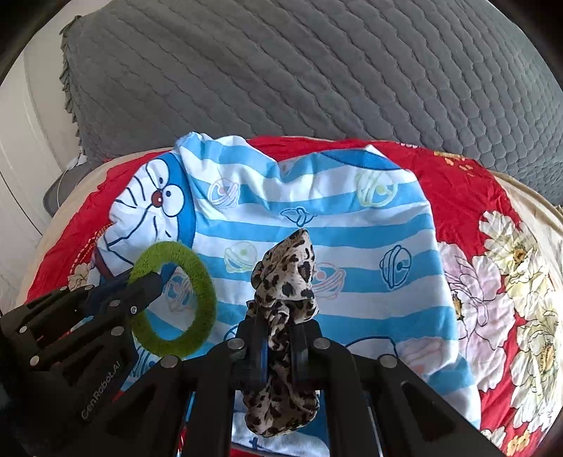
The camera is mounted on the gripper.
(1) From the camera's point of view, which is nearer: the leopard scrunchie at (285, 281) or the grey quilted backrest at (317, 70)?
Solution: the leopard scrunchie
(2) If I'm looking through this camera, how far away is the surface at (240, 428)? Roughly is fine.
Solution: approximately 9 centimeters
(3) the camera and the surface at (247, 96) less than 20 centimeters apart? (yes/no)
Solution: no
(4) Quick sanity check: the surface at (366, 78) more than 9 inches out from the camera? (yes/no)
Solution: yes
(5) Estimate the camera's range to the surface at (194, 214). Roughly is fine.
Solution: approximately 23 centimeters
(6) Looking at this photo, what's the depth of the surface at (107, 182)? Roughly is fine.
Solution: approximately 32 centimeters
